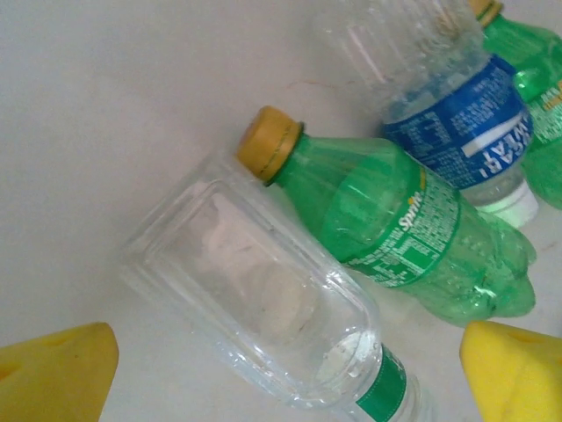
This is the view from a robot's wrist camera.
**Question:** In the eye-in-hand camera, how far vertically is the green bottle at (385, 215) from the gripper's approach line?
**Answer:** 11 millimeters up

**Question:** Looking at the image, how far left or right of the fingertips is the green label at (414, 242)?
(A) 53 millimeters left
(B) 53 millimeters right
**Answer:** (B) 53 millimeters right

**Question:** In the left-right direction, how far is the orange cap at (268, 141) from the fingers?
**Answer:** 7 millimeters left

**Question:** Tell me the sideways distance I'd have to cover to line up with the green bottle at (385, 215).
(A) 39 millimeters right
(B) 39 millimeters left
**Answer:** (A) 39 millimeters right

**Question:** Question for the scene: gripper goes 120 millimeters ahead in its facing direction — is the orange cap at (268, 141) still beyond it?
(A) Yes
(B) No
**Answer:** (B) No

**Question:** Tell me the distance from the viewpoint to the green label at (414, 242).
(A) 141 millimeters
(B) 433 millimeters
(C) 247 millimeters
**Answer:** (A) 141 millimeters

**Question:** Distance from the jaw tips to the green bottle at (385, 215) along the approach axis?
(A) 54 millimeters
(B) 90 millimeters
**Answer:** (A) 54 millimeters

